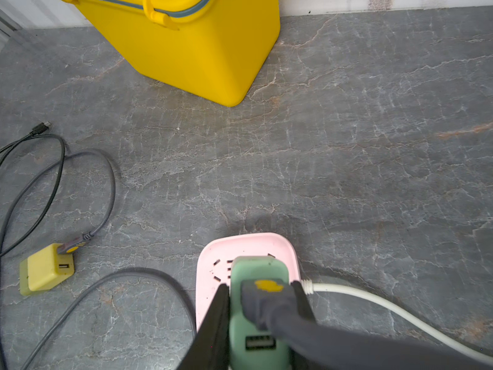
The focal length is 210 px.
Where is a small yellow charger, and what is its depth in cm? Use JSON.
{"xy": [47, 267], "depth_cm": 24.0}
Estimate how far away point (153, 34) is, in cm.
21.0
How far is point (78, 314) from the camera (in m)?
0.24
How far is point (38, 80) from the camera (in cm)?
40.4
